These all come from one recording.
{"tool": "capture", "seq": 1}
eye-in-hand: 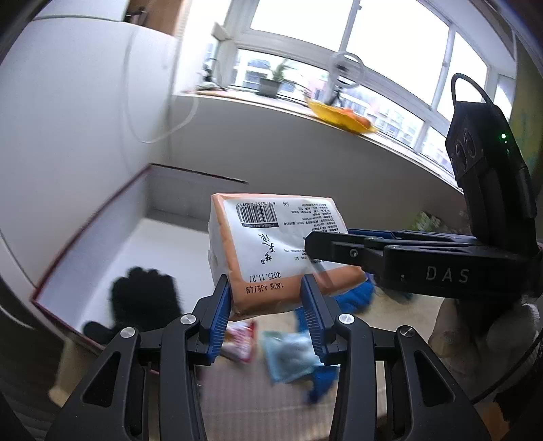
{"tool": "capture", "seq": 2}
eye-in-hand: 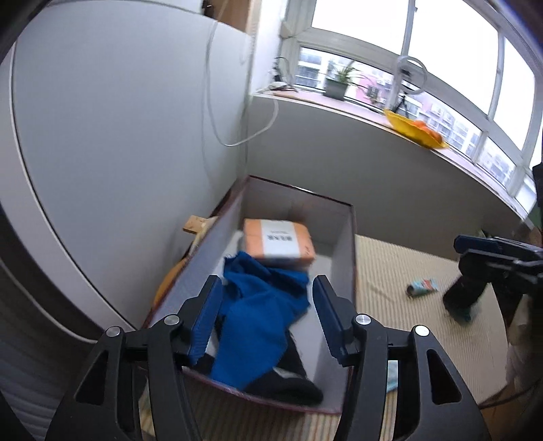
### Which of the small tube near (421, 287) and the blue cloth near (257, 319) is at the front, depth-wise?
blue cloth

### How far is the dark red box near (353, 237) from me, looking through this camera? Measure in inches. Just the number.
10.7

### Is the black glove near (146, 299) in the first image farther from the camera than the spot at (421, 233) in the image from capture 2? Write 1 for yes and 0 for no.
0

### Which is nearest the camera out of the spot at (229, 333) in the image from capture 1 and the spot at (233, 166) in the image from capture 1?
spot at (229, 333) in the image from capture 1

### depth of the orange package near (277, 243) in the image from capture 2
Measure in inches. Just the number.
12.4

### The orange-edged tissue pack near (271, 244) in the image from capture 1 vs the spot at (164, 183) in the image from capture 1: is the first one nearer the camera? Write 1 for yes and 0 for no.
1

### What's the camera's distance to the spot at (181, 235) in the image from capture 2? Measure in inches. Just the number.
17.5

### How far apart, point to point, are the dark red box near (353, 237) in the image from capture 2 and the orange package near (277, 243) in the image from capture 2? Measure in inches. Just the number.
4.4

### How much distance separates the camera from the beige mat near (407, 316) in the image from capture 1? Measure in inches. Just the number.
12.2

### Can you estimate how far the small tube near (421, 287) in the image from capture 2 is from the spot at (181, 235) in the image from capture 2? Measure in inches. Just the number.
20.6

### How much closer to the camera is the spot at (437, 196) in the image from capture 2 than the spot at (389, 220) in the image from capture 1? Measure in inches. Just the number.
9.3

